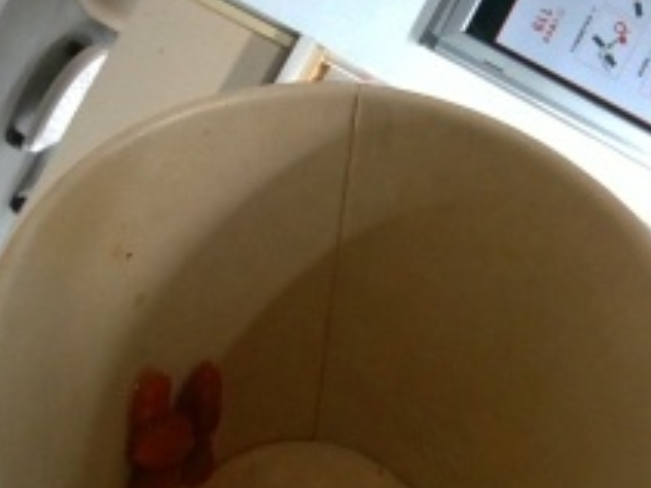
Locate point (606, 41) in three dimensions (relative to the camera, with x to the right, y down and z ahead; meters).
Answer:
(0.595, -0.433, 1.517)

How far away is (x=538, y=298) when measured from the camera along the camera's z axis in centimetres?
9.6

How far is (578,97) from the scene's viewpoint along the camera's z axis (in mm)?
1515

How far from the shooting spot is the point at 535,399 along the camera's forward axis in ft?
0.322

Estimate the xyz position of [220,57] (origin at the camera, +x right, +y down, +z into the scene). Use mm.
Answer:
(-232, -409, 1460)

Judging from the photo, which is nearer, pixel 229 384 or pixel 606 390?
pixel 606 390

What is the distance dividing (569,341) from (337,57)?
145.4 centimetres

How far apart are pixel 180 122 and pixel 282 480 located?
0.090m

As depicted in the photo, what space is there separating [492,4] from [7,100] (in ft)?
4.050

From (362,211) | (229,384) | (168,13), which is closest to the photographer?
(362,211)

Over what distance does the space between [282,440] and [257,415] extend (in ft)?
0.043

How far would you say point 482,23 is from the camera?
1493mm

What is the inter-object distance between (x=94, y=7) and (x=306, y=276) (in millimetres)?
1950

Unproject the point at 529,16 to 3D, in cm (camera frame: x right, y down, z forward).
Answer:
(43.1, -48.6, 150.2)

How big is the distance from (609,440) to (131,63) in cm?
149.4

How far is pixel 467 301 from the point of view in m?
0.109

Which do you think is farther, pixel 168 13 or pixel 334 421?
pixel 168 13

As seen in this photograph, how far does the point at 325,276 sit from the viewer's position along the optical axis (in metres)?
0.122

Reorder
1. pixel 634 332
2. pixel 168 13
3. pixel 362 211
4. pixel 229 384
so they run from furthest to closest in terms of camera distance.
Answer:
pixel 168 13 → pixel 229 384 → pixel 362 211 → pixel 634 332

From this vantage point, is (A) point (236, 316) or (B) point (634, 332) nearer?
(B) point (634, 332)

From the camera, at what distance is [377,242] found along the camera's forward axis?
0.115 meters

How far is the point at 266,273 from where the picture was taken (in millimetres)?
118

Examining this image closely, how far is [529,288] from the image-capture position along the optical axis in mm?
97
